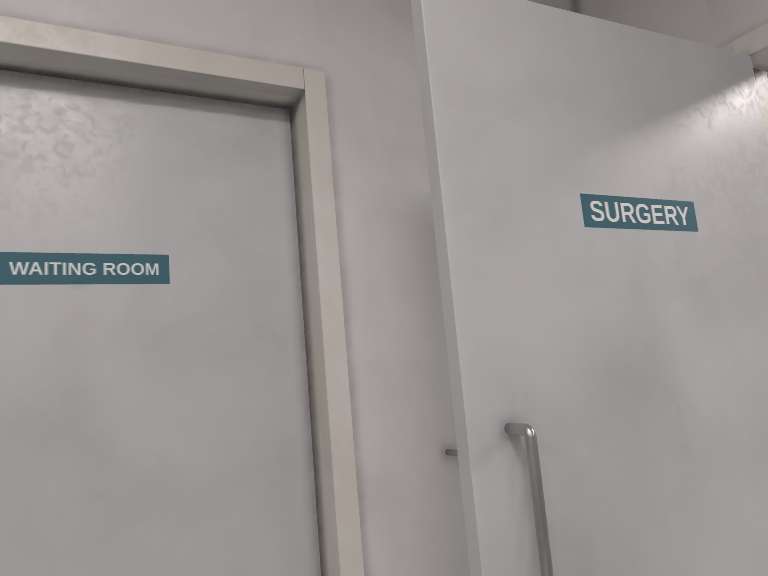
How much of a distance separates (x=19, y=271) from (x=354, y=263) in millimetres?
743

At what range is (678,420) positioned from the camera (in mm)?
1213

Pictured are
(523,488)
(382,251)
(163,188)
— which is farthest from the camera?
(382,251)

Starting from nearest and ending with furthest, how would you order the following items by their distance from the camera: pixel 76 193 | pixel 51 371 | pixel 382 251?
pixel 51 371 < pixel 76 193 < pixel 382 251

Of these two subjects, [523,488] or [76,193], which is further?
[76,193]

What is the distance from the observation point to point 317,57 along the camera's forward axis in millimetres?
1586

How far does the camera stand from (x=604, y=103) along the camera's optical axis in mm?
1281

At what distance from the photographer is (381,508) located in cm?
145.0

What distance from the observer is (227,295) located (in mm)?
1458

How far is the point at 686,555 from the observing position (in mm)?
1160

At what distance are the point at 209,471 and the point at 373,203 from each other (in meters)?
0.774

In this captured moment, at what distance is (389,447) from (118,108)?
3.420 ft

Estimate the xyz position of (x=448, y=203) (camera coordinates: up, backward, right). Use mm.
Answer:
(149, -1059, 114)

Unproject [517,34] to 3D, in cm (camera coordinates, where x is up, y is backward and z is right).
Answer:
(50.9, -120.4, 26.8)

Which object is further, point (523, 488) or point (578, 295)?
point (578, 295)

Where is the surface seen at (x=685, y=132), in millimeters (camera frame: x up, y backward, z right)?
(359, -1384, 696)

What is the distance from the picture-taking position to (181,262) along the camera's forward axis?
142.1 centimetres

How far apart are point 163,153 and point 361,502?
963 millimetres

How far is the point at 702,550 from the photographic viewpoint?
1.180m

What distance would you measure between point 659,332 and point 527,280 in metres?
0.344

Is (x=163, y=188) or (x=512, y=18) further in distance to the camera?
(x=163, y=188)

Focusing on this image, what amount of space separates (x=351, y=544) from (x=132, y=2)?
1348 millimetres

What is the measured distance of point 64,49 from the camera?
1.279 meters
